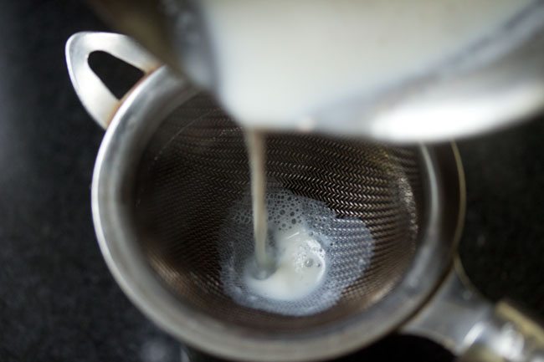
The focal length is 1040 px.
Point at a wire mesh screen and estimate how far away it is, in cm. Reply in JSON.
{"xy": [295, 165], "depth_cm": 24.6}
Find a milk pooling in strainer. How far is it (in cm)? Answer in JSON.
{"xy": [293, 255], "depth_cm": 24.7}
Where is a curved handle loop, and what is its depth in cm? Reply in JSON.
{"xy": [91, 80], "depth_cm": 22.2}
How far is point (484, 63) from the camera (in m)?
0.18
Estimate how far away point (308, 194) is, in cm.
25.1
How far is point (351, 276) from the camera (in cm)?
23.4
